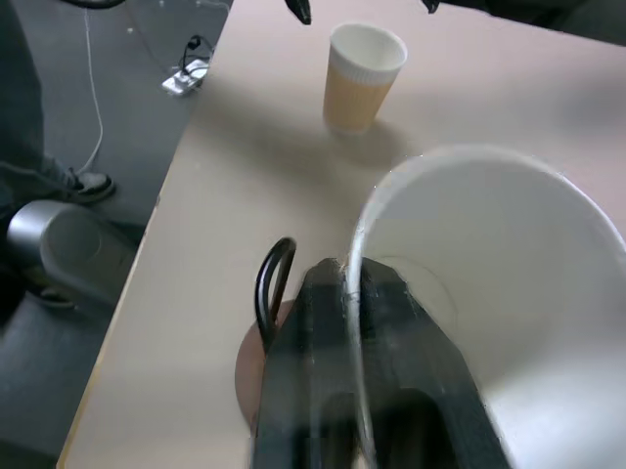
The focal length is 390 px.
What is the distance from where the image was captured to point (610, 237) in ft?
0.31

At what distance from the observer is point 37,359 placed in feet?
3.01

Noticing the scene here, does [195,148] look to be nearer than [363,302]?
No

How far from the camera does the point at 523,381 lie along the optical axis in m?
0.11

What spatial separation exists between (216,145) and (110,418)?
0.23 m

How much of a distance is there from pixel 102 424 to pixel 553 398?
0.769 feet

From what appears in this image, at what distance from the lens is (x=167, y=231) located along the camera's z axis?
0.30m

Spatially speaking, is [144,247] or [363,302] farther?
[144,247]

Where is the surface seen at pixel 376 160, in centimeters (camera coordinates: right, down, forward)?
(6.7, -7.2, 37.9)

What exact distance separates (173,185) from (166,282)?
8.9 cm

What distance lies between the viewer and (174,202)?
12.29 inches

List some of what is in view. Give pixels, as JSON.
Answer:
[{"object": "cable", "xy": [191, 73]}]

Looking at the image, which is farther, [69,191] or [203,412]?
[69,191]

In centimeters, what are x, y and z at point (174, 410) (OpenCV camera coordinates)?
(-8.2, 10.8, 23.4)

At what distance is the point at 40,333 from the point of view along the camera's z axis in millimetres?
950

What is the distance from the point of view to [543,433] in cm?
9.7

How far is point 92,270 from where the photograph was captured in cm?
40.8

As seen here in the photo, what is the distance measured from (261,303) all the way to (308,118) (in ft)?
0.95
